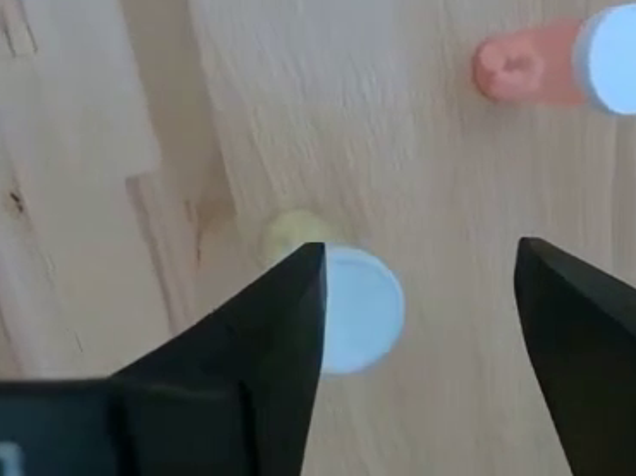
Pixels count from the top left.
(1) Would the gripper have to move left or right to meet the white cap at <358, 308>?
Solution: left
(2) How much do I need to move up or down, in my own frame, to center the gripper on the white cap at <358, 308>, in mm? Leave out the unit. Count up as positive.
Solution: -13
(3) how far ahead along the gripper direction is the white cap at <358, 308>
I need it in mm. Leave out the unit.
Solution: 6
